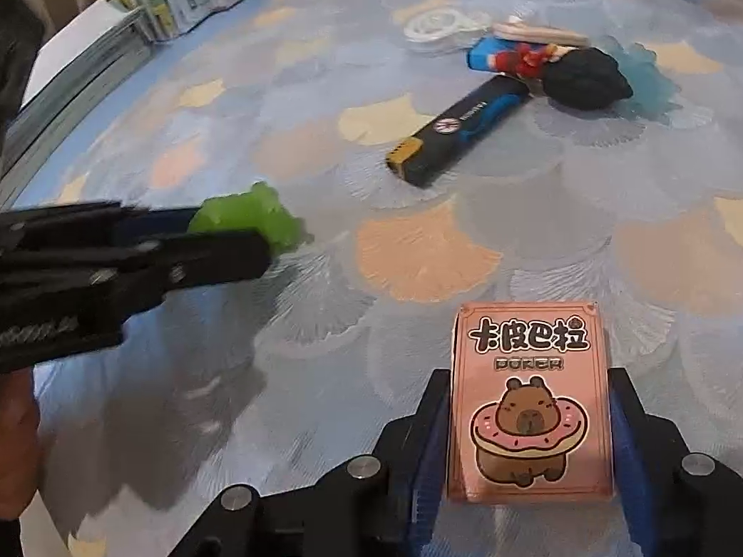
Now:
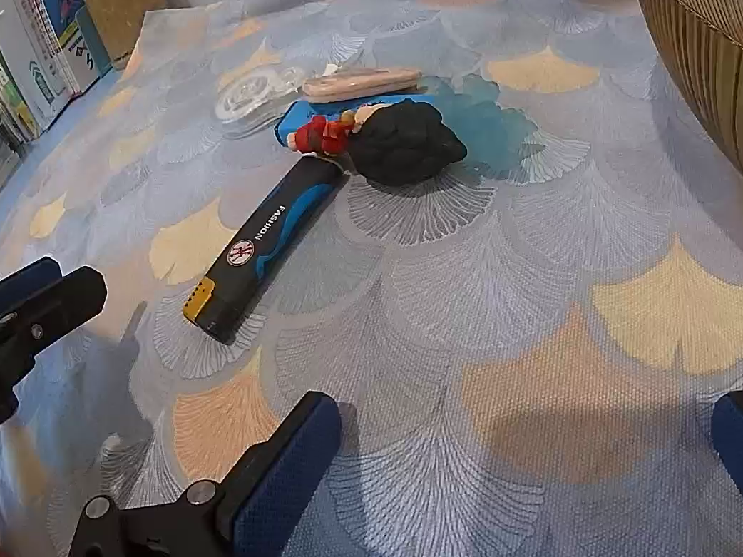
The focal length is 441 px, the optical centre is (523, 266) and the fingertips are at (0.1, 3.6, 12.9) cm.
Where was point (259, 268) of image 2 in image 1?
[463, 138]
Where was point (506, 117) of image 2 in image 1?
[658, 78]
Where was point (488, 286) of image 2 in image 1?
[641, 182]
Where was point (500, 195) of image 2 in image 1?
[650, 129]
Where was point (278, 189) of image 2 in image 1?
[478, 91]
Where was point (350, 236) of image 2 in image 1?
[535, 134]
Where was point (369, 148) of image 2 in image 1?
[564, 73]
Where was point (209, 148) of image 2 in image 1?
[392, 59]
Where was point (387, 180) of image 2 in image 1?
[568, 102]
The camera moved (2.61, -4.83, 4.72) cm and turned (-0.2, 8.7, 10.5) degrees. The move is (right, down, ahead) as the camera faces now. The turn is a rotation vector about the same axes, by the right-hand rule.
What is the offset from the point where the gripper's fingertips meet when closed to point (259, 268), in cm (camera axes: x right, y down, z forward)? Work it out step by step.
Same point in image 1: (463, 138)
Lens distortion: large, but it mostly cancels out here
Corrected for the turn = (463, 138) rotated by (0.2, -8.7, -10.5) degrees = (369, 151)
Parallax in y = 151 - 268 = -117 px
Pixels from centre = 151 - 266 = -115 px
Depth = (focal length · move down - pixels from centre · move ahead) / parallax = (441 · (-4.83) - (-115) · 4.72) / (-117) = (-2130.03 - (-542.8)) / (-117) = -1587.23 / (-117) = 13.6 cm
Right of the camera ≈ -9.3 cm
Down from the camera ≈ 0.1 cm
Offset = (right, down, depth) - fingertips = (-9.3, 0.1, 13.6) - (0.1, 3.6, 12.9) = (-9.4, -3.5, 0.7) cm
If I closed now, would that point be between the fingertips? no
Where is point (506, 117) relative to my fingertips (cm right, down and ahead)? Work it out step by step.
Same point in image 1: (658, 78)
Lens distortion: too large to triangulate
Estimated depth ≈ 16.0 cm
Right of the camera ≈ -0.6 cm
Down from the camera ≈ -5.7 cm
Offset = (right, down, depth) - fingertips = (-0.6, -5.7, 16.0) - (0.1, 3.6, 12.9) = (-0.7, -9.3, 3.1) cm
If I closed now, would that point be between the fingertips? no
